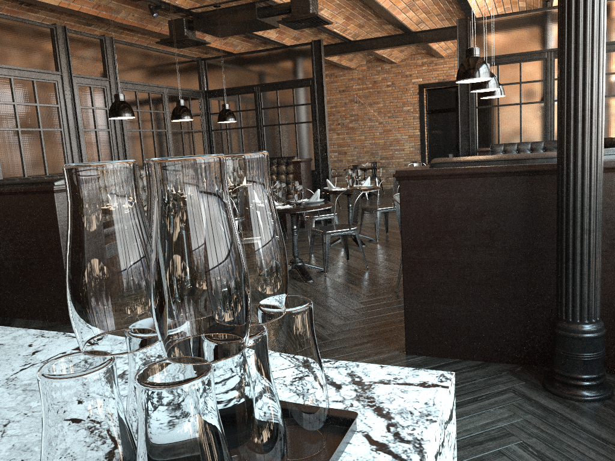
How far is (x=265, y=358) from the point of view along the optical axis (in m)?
0.63

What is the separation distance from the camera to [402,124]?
15029mm

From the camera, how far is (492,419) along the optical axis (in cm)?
251

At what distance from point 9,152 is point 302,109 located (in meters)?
4.65

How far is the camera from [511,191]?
9.66ft

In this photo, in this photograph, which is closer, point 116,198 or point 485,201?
point 116,198

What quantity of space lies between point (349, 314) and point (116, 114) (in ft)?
11.2

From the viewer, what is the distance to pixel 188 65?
940cm

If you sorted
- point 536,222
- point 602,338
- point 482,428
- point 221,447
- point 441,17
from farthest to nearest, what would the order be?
point 441,17 → point 536,222 → point 602,338 → point 482,428 → point 221,447

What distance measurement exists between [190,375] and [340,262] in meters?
5.66

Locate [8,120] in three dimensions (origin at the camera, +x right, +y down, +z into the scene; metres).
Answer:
(-3.48, -1.28, 6.19)

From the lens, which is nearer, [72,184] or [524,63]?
[72,184]

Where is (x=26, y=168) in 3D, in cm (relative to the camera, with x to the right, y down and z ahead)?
(-338, -74, 639)

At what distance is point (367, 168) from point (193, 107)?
5.02 m

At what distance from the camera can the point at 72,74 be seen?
699 cm

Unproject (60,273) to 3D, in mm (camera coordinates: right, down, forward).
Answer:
(-2041, 355, 4409)

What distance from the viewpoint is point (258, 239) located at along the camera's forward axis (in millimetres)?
632

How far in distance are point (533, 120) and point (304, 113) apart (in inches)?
144

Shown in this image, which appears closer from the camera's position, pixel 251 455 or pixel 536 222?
pixel 251 455

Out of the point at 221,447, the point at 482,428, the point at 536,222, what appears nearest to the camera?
the point at 221,447

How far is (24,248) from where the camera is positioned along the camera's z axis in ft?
14.8

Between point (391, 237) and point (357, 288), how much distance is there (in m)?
2.70

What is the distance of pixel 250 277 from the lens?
63 centimetres
